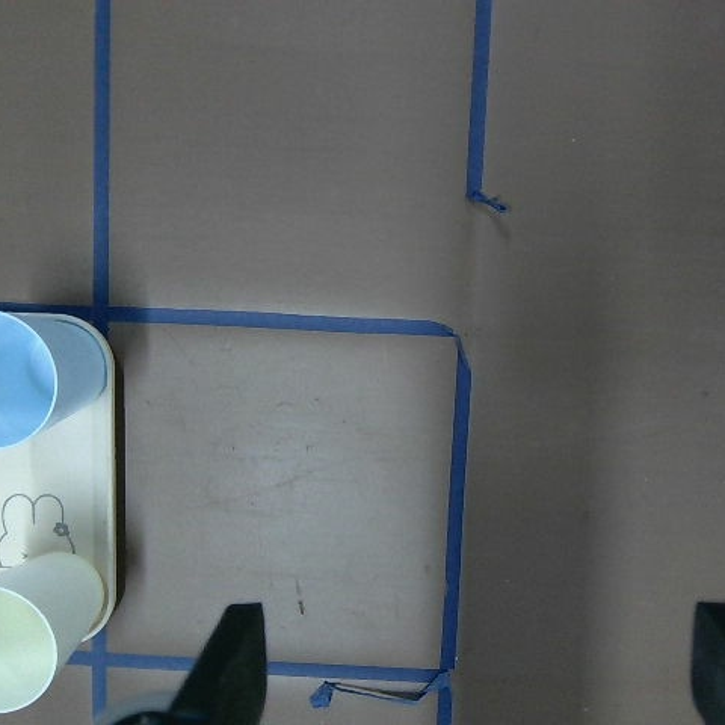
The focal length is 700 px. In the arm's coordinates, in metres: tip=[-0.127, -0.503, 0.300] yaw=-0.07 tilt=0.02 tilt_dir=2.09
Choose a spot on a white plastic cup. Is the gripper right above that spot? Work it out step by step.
White plastic cup: pixel (15, 626)
Where the gripper would land: (455, 411)
Error right in the image: about -0.289 m
Error up in the image: about -0.137 m
Image right, in the arm's axes = (cos(yaw), sin(yaw)) = (cos(-0.07), sin(-0.07)) = (0.998, -0.070)
Image up, in the arm's axes = (-sin(yaw), cos(yaw)) = (0.070, 0.998)
Move = error right * image right + error up * image up = -0.289 * (0.998, -0.070) + (-0.137) * (0.070, 0.998) = (-0.298, -0.116) m
New position = tip + move = (-0.127, -0.503) + (-0.298, -0.116) = (-0.425, -0.619) m
Length of the move = sqrt((-0.298)^2 + (-0.116)^2) = 0.320 m
Lined up (within 0.02 m)? 0.320 >= 0.02, so no
